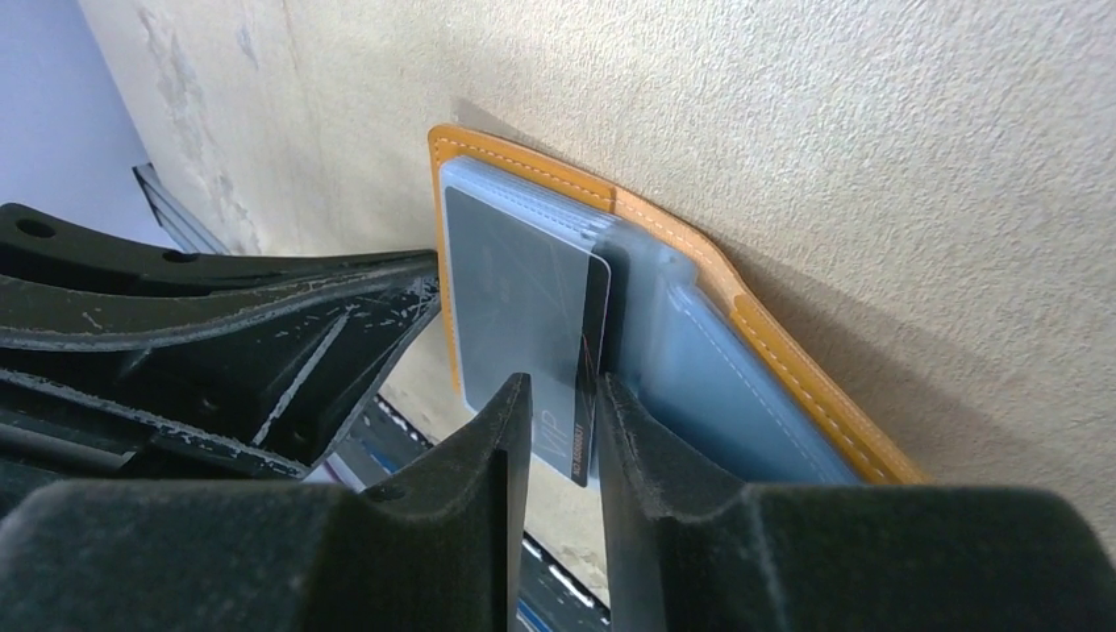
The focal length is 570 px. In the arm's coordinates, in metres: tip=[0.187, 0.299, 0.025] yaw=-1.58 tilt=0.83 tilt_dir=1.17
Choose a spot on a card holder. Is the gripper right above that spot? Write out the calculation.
Card holder: at (727, 381)
Where the gripper would land: (573, 376)
Offset right in the picture ≈ 0.045 m
Offset up in the picture ≈ 0.028 m
Picture right, in the arm's axes = (cos(yaw), sin(yaw)) = (cos(-1.58), sin(-1.58)) = (-0.009, -1.000)
Picture up, in the arm's axes = (-sin(yaw), cos(yaw)) = (1.000, -0.009)
Move = offset right × picture right + offset up × picture up = 0.045 × (-0.009, -1.000) + 0.028 × (1.000, -0.009) = (0.028, -0.045) m
Goal = tip + move = (0.187, 0.299) + (0.028, -0.045) = (0.215, 0.254) m
Distance to move = √(0.028² + (-0.045)²) = 0.053 m
Lined up (within 0.02 m)? 0.053 ≥ 0.02, so no
